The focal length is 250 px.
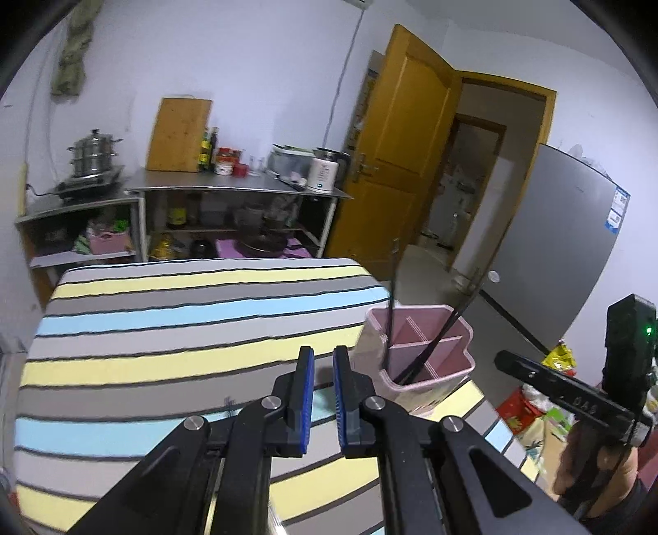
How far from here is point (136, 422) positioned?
8.02 inches

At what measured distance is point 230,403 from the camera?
10.87 inches

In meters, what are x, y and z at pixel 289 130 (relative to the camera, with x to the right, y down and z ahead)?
(-0.233, -1.015, 1.398)

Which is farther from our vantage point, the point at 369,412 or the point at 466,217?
the point at 466,217

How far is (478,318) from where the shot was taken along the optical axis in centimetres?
105.4

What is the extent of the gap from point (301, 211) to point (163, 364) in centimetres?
157.8

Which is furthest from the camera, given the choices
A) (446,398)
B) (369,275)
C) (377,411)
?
(369,275)

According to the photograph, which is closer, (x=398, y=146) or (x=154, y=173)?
(x=154, y=173)

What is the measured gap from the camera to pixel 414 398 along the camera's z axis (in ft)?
0.856

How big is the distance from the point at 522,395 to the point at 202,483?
1458mm

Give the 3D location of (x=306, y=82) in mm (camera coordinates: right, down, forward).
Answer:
(-123, -1316, 1228)

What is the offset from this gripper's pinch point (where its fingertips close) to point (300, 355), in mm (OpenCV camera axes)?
(-11, -4, -20)

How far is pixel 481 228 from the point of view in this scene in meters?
2.512

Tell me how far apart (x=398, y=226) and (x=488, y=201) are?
4.848 ft

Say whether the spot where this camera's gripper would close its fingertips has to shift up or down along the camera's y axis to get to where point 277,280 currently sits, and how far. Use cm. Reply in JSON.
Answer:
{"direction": "up", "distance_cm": 4.9}

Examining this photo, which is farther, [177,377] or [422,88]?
[422,88]

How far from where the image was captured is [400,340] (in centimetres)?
32.6

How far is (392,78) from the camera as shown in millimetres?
1095

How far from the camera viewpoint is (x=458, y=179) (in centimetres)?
327.2

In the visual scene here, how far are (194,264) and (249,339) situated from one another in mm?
251

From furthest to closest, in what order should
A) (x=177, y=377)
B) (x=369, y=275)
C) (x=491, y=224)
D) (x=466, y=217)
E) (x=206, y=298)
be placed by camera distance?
(x=466, y=217), (x=491, y=224), (x=369, y=275), (x=206, y=298), (x=177, y=377)

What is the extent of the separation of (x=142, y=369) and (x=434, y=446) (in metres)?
0.355

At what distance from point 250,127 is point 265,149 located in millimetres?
184

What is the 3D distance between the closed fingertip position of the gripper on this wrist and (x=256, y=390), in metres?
0.220

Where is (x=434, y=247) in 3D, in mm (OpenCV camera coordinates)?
(1624, -591, 3499)

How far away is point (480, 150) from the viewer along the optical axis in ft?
8.385

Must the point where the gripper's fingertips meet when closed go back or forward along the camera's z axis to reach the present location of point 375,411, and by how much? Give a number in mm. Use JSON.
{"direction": "back", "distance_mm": 57}
